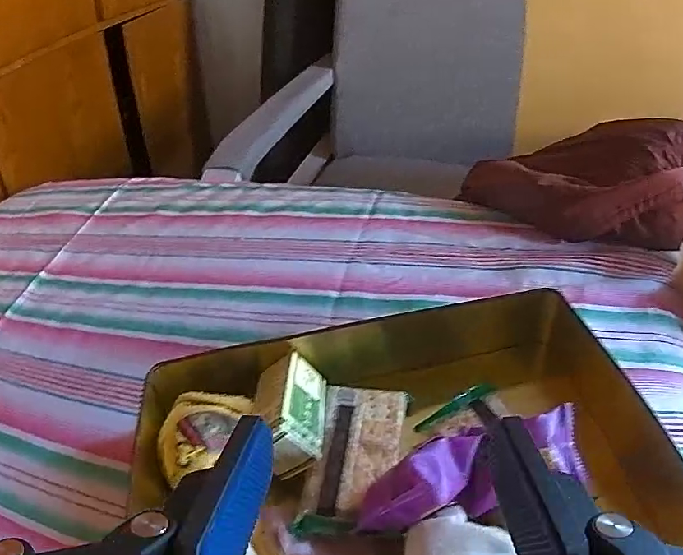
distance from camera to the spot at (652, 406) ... 28.5 cm
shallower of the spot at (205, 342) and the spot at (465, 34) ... the spot at (205, 342)
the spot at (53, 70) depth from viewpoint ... 80.8 cm
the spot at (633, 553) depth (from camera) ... 6.1 cm
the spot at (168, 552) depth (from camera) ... 7.3 cm
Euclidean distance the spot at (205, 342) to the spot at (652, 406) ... 32.6 cm
